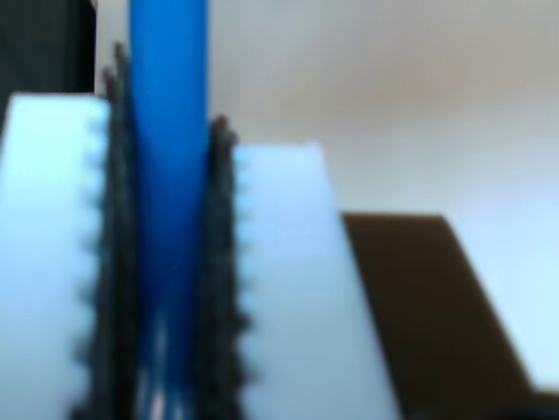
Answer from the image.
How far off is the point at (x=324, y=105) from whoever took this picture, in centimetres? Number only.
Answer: 197.1
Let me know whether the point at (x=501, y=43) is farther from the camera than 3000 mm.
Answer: no
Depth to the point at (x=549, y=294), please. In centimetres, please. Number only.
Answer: 179.1
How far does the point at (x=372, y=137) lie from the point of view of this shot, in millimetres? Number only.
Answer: 1936
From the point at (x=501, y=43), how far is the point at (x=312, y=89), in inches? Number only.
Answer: 13.5
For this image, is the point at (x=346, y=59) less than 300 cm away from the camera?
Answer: yes
